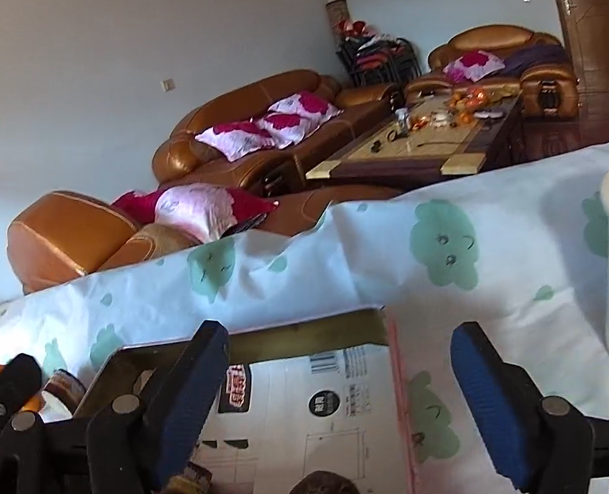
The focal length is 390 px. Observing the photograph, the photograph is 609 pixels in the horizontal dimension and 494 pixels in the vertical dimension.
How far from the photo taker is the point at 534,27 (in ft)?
9.68

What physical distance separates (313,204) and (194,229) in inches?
19.04

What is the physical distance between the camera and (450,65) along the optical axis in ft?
10.17

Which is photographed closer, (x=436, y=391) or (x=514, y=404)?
(x=514, y=404)

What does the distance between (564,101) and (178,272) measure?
324.7 centimetres

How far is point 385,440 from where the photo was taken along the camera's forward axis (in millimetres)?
181

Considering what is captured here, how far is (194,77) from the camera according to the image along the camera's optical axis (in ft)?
9.22

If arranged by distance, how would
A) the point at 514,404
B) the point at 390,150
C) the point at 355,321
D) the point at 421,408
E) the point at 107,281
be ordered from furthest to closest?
the point at 390,150 > the point at 107,281 > the point at 355,321 > the point at 421,408 > the point at 514,404

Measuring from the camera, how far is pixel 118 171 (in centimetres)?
241.4

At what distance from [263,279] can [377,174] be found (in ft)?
4.21

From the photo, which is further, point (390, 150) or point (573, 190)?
point (390, 150)

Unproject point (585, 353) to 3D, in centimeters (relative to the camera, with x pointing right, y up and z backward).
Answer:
(15.8, -6.4, -17.0)

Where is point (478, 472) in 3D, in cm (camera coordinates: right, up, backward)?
(7.9, -10.9, -14.5)

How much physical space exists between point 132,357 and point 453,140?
5.147 ft

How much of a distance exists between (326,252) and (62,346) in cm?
28.0

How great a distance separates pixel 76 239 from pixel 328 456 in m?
1.21

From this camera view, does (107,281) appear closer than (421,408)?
No

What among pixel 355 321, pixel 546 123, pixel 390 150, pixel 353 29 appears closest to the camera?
pixel 355 321

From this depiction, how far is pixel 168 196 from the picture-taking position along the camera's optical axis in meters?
1.40

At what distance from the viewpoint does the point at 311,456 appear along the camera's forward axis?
186 millimetres

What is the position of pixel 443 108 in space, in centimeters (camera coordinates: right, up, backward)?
(77.6, 78.0, -196.9)

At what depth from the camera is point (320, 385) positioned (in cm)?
22.8

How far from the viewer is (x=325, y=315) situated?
0.723 feet
